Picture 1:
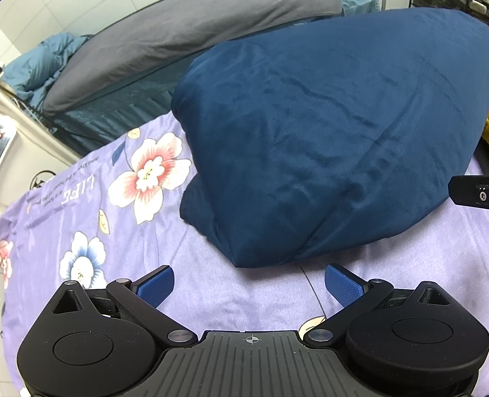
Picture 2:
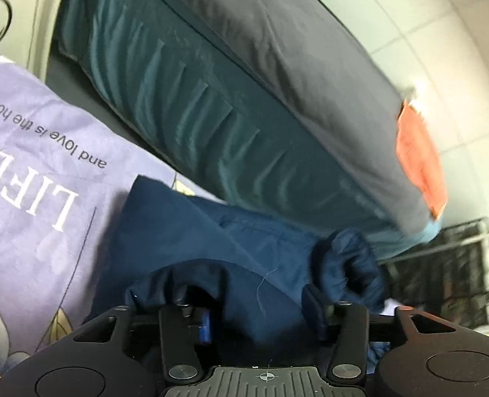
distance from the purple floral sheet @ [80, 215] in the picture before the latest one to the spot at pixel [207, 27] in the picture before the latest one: 0.583 metres
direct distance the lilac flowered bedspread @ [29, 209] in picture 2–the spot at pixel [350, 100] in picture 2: 0.697 metres
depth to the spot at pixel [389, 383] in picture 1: 0.036 metres
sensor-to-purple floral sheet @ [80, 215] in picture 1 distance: 0.382 metres
